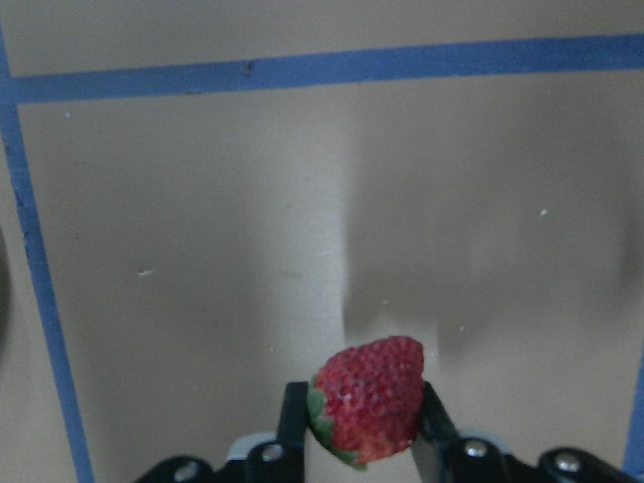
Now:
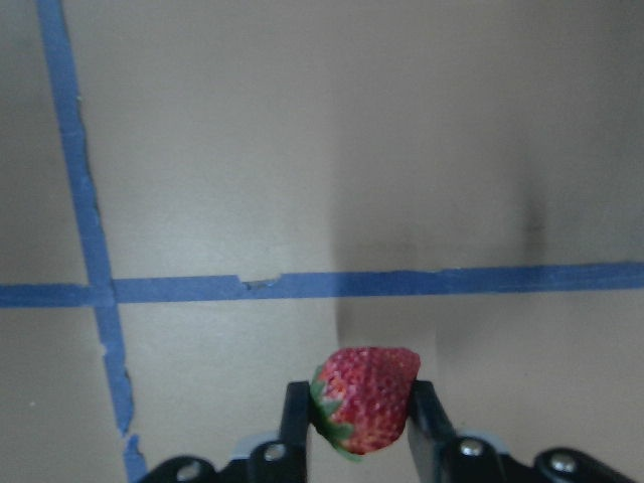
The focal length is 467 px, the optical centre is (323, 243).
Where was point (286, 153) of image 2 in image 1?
out of view
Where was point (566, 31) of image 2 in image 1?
out of view
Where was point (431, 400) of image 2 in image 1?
on the gripper
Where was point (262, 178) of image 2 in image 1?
out of view
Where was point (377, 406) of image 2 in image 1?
moved
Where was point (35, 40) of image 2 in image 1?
out of view
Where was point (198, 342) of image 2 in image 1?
out of view
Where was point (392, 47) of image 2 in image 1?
out of view
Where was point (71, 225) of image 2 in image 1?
out of view
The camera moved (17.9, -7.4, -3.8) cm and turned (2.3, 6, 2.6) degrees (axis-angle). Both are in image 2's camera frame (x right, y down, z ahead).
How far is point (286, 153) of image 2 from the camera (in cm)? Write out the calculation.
In image 1: out of view, so can't triangulate
Depth ≈ 16.2 cm
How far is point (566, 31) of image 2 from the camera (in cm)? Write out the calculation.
In image 1: out of view, so can't triangulate
Depth ≈ 14.6 cm
